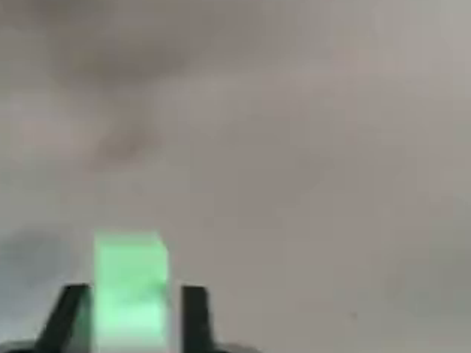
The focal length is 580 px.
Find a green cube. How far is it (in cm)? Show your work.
Location: (130, 278)
Opposite edges: (93, 290), (169, 290)
Span in the image = 169 - 93 = 76 px
Actual span ~ 2.0 cm
Depth = focal length * actual span / span in the image = 580 * 2.0 / 76 = 15.3 cm
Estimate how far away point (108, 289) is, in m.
0.149
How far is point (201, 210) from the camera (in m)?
0.209
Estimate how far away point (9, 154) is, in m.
0.179
